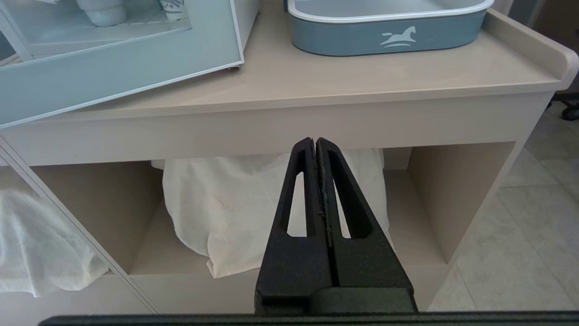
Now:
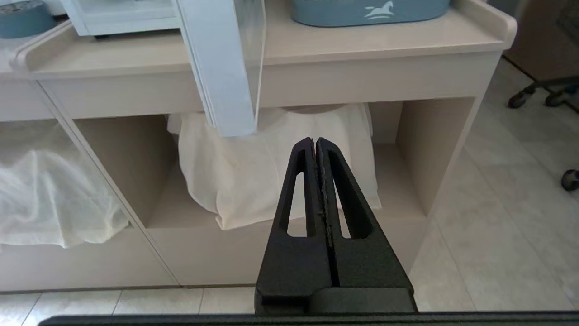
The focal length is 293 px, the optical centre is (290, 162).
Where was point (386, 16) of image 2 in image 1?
[407, 44]
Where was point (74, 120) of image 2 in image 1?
[32, 168]
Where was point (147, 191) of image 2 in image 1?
[129, 231]
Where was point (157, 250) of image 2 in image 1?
[142, 295]
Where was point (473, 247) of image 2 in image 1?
[491, 281]
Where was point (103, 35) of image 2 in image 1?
hidden
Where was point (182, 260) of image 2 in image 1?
[170, 304]
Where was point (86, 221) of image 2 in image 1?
[60, 266]
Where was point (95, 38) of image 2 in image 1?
hidden
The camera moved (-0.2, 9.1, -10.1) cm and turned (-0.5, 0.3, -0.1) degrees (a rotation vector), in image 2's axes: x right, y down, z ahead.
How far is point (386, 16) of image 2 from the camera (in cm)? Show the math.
Same point in image 1: (407, 44)
Lens distortion: small
Without the rotation = (407, 44) rotated by (0.5, -0.3, 0.1) degrees = (406, 41)
Parallax in y = 41 − 16 = 25 px
Pixels from centre = 41 − 162 = -121 px
Depth = (focal length × move down − pixels from centre × move ahead) / parallax = (293 × 9.1 − (-121) × (-10.1)) / 25 = (2666.3 − 1222.1) / 25 = 1444.2 / 25 = 57.8 cm
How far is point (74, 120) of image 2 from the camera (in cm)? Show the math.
Same point in image 1: (32, 168)
Lens distortion: small
Without the rotation = (32, 168) rotated by (0.5, -0.3, 0.1) degrees = (29, 165)
Parallax in x = 29 − 74 = -45 px
Pixels from centre = 29 − 290 = -261 px
Depth = (focal length × move right − pixels from centre × move ahead) / parallax = (293 × (-0.2) − (-261) × (-10.1)) / (-45) = (-58.6 − 2636.1) / (-45) = -2694.7 / (-45) = 59.9 cm
